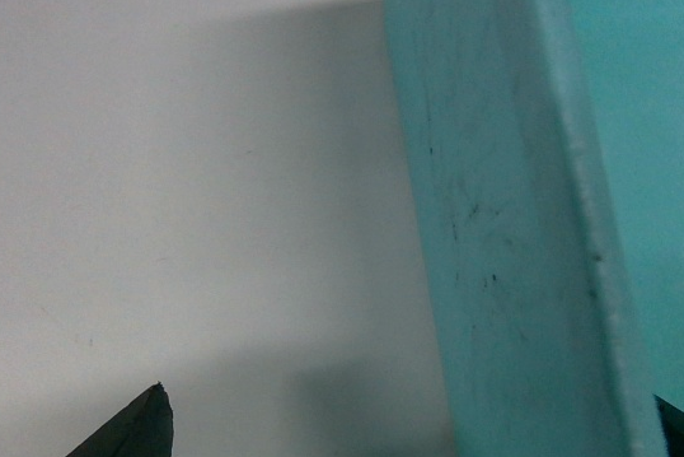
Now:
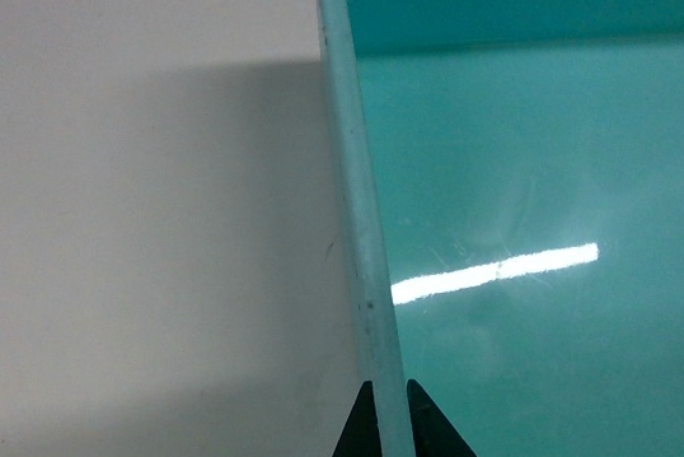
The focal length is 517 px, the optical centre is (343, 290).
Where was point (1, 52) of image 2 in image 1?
[55, 88]
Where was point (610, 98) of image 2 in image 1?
out of view
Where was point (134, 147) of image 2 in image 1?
[209, 180]
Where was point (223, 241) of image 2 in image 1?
[319, 279]
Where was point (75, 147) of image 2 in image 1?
[145, 186]
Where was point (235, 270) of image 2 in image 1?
[337, 312]
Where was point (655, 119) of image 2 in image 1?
out of view
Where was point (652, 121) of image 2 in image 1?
out of view
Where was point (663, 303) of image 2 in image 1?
out of view
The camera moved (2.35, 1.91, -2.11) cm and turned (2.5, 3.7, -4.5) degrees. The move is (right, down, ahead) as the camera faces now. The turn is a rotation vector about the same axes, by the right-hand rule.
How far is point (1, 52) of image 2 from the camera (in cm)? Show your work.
Same point in image 1: (55, 88)
Lens distortion: small
Corrected for the turn = (55, 88) rotated by (-2.5, -3.7, 4.5) degrees = (32, 83)
Parallax in x = 32 − 1 = 31 px
Pixels from centre = 32 − 343 = -311 px
Depth = (focal length × move right − pixels from centre × move ahead) ÷ parallax = (517 × 2.35 − (-311) × (-2.11)) ÷ 31 = (1214.95 − 656.21) ÷ 31 = 558.74 ÷ 31 = 18.0 cm
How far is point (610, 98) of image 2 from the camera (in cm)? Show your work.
Same point in image 1: out of view, so can't triangulate
Depth ≈ 18.0 cm
